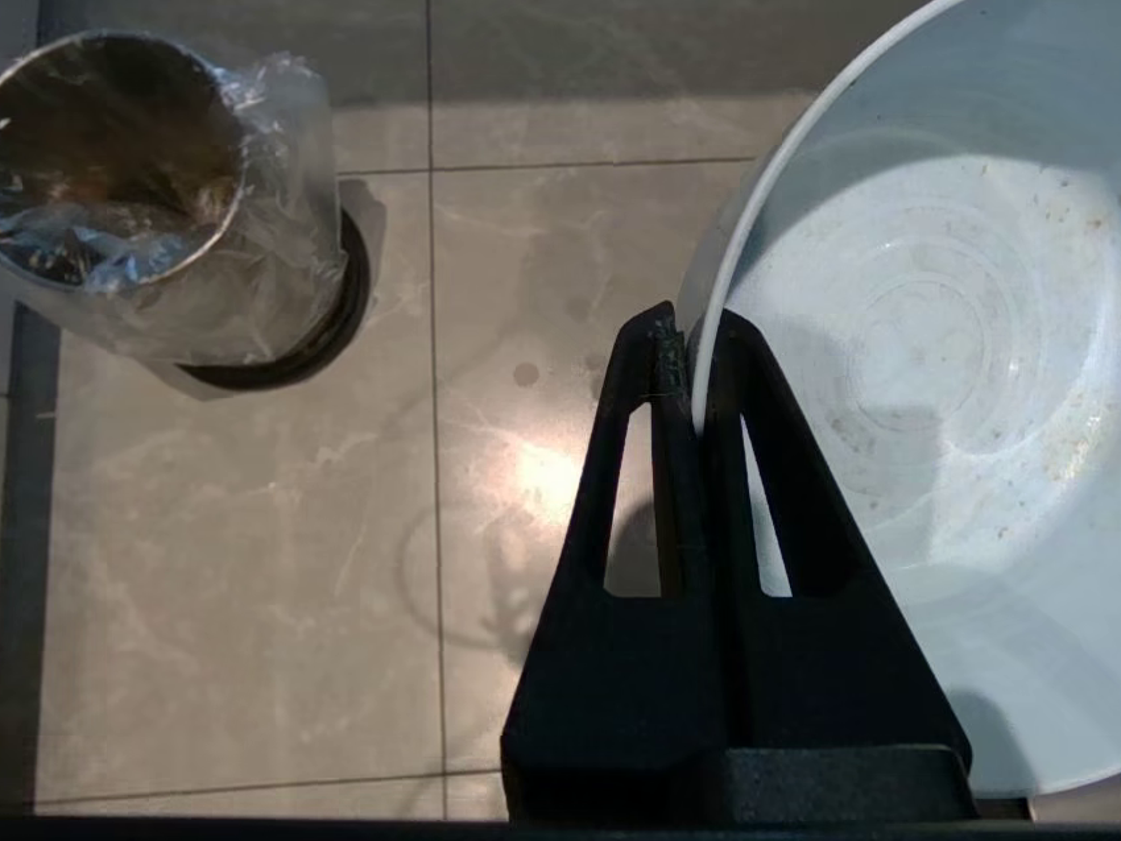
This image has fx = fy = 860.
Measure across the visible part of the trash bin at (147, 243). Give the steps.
True size: about 23.6 cm
Edges: (147, 34), (147, 360)
Size in the image = 360 - 34 = 326 px
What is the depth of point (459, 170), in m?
0.895
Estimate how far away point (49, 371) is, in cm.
83.5
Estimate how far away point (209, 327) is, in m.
0.653
